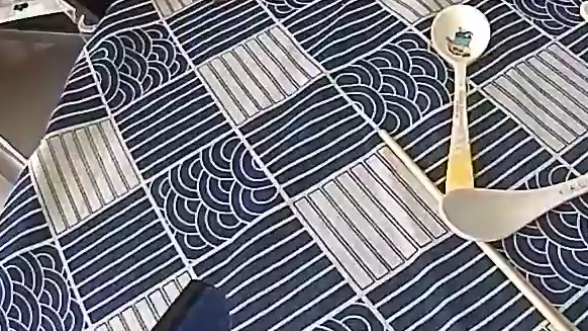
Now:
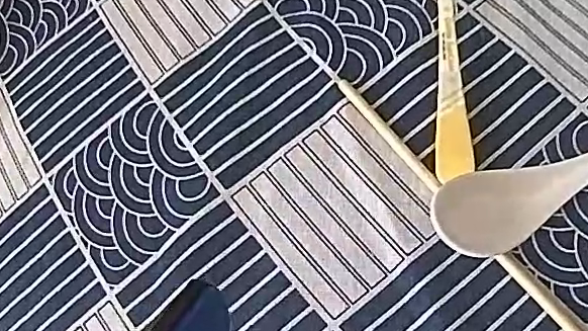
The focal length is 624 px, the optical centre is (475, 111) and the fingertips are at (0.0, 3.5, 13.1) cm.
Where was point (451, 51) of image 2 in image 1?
[461, 112]
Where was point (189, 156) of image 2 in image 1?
[263, 174]
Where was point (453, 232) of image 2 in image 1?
[456, 225]
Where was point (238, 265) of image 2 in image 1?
[292, 250]
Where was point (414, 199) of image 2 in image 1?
[428, 211]
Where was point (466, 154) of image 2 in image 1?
[468, 181]
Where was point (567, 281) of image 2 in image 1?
[538, 273]
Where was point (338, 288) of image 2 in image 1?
[367, 268]
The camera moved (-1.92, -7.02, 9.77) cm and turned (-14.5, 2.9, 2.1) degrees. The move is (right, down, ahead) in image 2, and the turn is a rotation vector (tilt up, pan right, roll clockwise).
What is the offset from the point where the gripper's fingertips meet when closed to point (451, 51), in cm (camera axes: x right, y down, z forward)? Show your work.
Same point in image 1: (461, 112)
Lens distortion: small
With the camera's turn undone = (461, 112) rotated by (14.5, -2.9, -2.1) degrees = (425, -48)
Disparity in y = -48 - 51 = -99 px
Pixels from centre = -48 - 111 = -159 px
Depth = (focal length * move down - pixels from centre * move ahead) / disparity = (624 * (-7.02) - (-159) * 9.77) / (-99) = (-4380.48 - (-1553.43)) / (-99) = -2827.05 / (-99) = 28.6 cm
Right of the camera = (x - centre x) * depth / focal length = (451 - 475) * 28.6 / 624 = -1.1 cm
Down from the camera = (y - centre y) * depth / focal length = (51 - 111) * 28.6 / 624 = -2.8 cm
From the fingertips = (right, down, depth) - fingertips = (-1.1, -2.8, 28.6) - (0.0, 3.5, 13.1) = (-1.1, -6.3, 15.5) cm
If I closed now, would that point be between the fingertips? no
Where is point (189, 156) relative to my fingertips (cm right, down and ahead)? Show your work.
Same point in image 1: (263, 174)
Lens distortion: noticeable, but triangulation still works here
With the camera's turn undone = (263, 174) rotated by (14.5, -2.9, -2.1) degrees = (225, 23)
Disparity in y = 23 - 156 = -133 px
Pixels from centre = 23 - 111 = -88 px
Depth = (focal length * move down - pixels from centre * move ahead) / disparity = (624 * (-7.02) - (-88) * 9.77) / (-133) = (-4380.48 - (-859.76)) / (-133) = -3520.72 / (-133) = 26.5 cm
Right of the camera ~ -13.1 cm
Down from the camera ~ 2.1 cm
From the fingertips = (right, down, depth) - fingertips = (-13.1, 2.1, 26.5) - (0.0, 3.5, 13.1) = (-13.1, -1.4, 13.4) cm
If I closed now, would that point be between the fingertips? no
